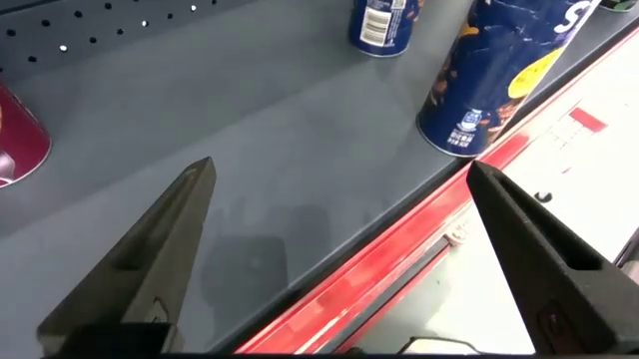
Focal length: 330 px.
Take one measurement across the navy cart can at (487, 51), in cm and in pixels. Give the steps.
True span: about 6.1 cm
Endpoints: (460, 32), (534, 86)
Apparent span = sqrt((534 - 460)^2 + (86 - 32)^2) = 92 px
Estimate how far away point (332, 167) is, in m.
0.259
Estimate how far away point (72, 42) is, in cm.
29.3
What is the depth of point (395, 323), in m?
1.050
